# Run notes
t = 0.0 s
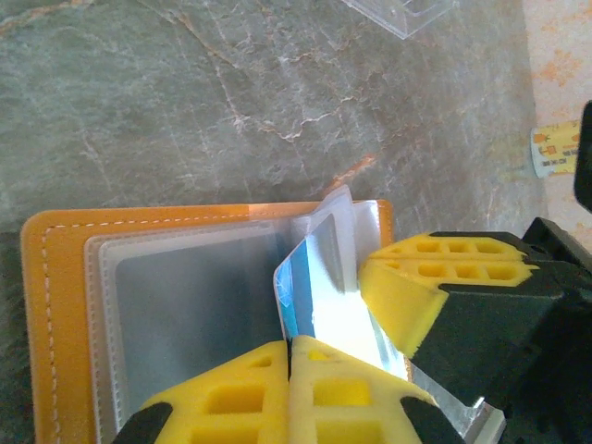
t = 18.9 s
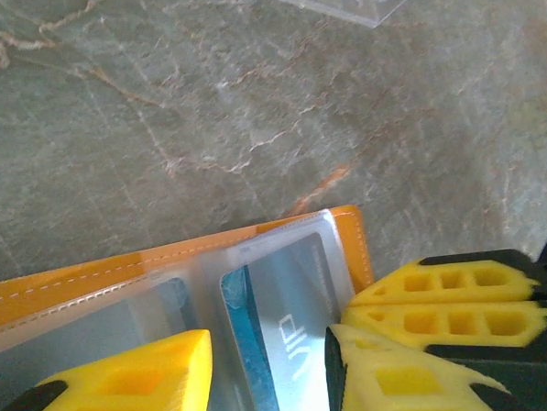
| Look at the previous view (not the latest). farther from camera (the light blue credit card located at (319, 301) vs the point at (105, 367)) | light blue credit card located at (319, 301) |
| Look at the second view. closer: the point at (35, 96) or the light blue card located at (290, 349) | point at (35, 96) |
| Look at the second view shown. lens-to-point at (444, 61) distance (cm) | 26.7 |
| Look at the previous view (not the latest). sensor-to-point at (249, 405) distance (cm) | 7.1 |
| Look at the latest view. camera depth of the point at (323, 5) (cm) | 18.1 |
